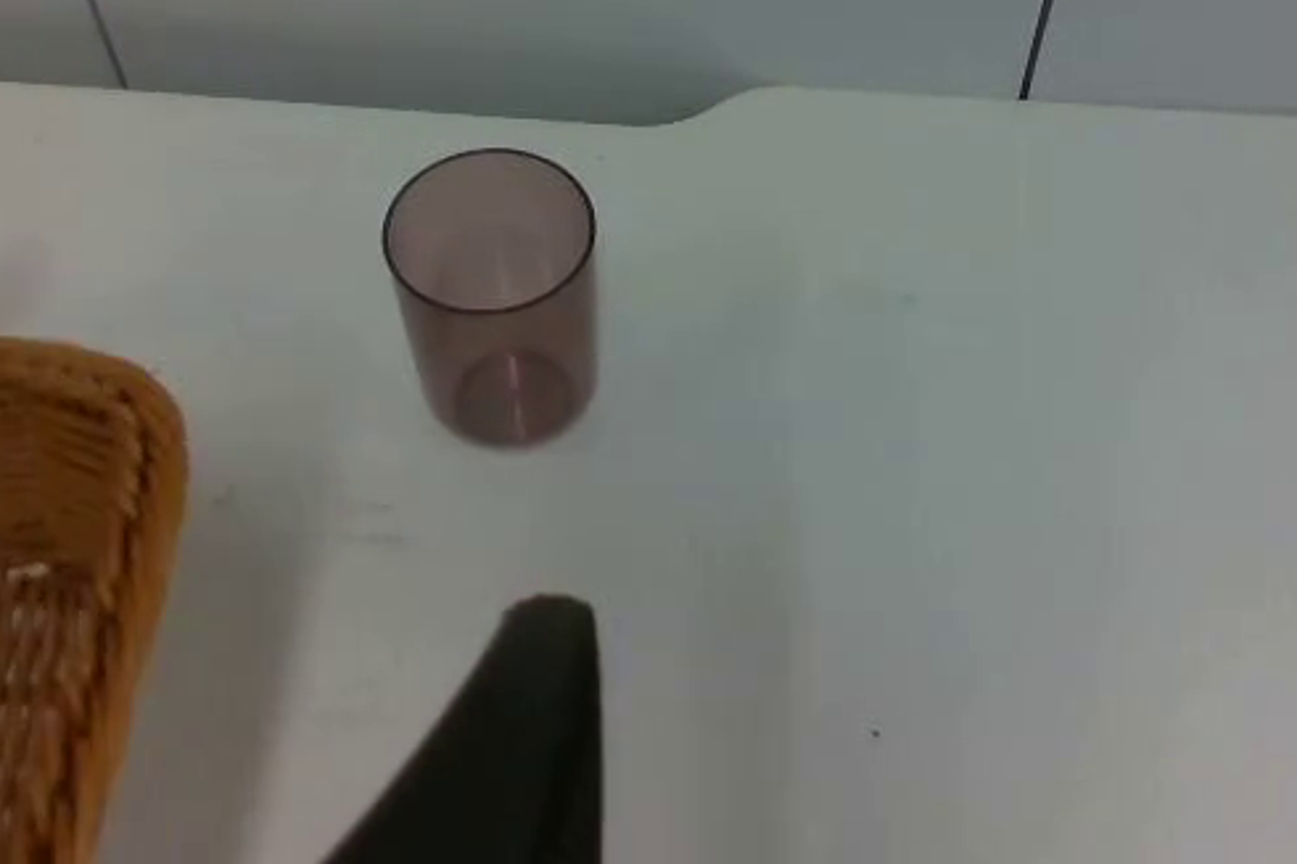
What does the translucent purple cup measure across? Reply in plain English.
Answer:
The width across the translucent purple cup works out to 6.4 cm.
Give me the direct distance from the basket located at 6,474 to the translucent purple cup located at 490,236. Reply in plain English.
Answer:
The basket located at 6,474 and the translucent purple cup located at 490,236 sit about 17.2 cm from each other.
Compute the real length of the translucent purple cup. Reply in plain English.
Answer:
The length of the translucent purple cup is about 10.6 cm.
